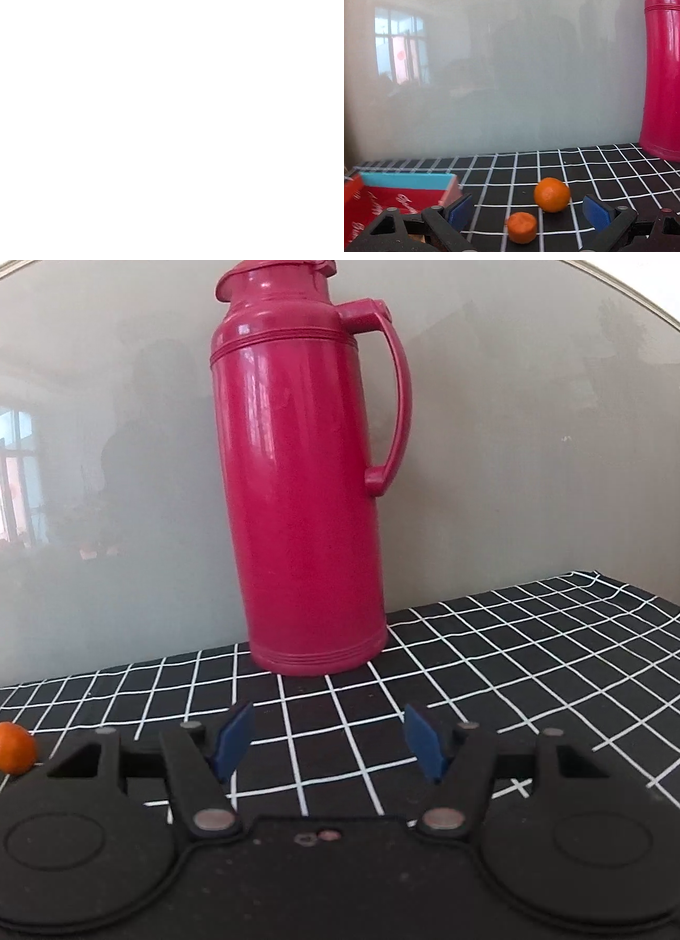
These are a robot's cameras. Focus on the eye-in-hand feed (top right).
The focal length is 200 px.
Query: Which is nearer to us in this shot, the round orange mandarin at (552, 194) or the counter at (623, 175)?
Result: the round orange mandarin
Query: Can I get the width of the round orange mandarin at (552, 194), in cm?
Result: approx. 4.2 centimeters
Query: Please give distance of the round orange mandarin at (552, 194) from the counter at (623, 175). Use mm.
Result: approx. 140 millimeters
